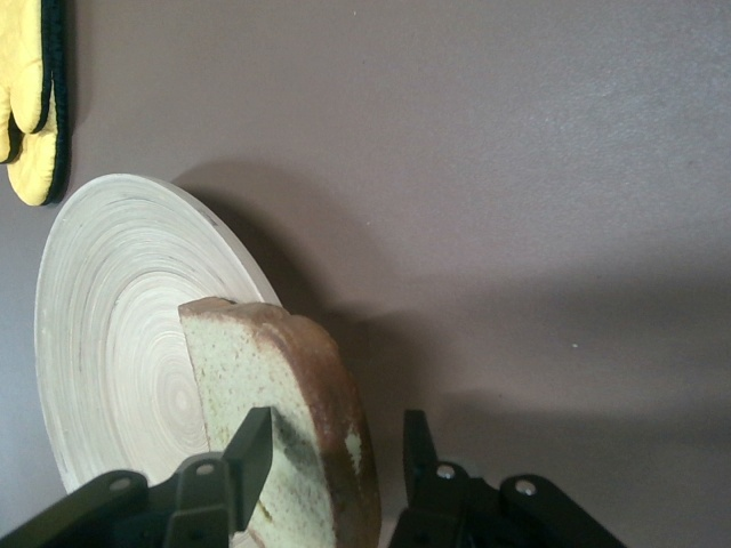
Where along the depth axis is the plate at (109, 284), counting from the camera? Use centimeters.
31.3
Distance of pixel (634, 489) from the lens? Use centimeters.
15.7
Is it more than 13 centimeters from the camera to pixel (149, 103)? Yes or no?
Yes.
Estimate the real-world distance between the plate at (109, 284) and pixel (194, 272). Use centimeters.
10.2
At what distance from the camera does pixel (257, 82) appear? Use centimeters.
23.8
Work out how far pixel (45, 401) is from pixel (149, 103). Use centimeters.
25.3
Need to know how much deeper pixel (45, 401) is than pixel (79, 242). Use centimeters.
5.2
